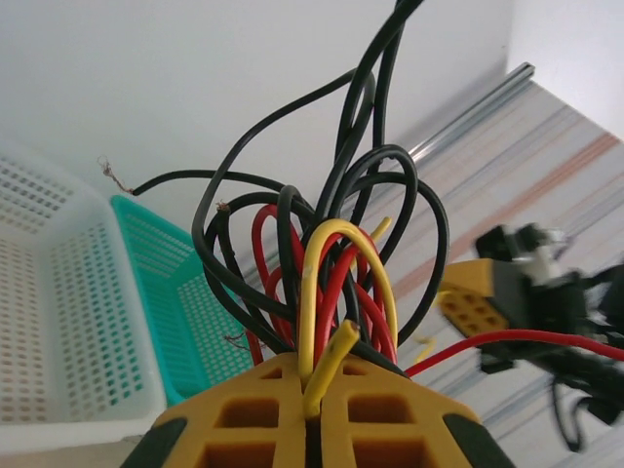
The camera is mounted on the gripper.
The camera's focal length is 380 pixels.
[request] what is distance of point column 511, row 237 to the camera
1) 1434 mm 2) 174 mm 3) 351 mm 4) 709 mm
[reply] 3
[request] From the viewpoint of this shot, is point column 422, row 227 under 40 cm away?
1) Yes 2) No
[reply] 2
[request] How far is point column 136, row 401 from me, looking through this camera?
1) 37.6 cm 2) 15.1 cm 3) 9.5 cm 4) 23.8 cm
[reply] 1
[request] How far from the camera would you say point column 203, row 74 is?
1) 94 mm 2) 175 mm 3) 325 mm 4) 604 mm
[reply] 4
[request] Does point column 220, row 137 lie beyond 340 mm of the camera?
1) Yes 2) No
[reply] 1
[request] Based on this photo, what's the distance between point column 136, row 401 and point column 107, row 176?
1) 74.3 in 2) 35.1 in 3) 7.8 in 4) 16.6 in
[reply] 4
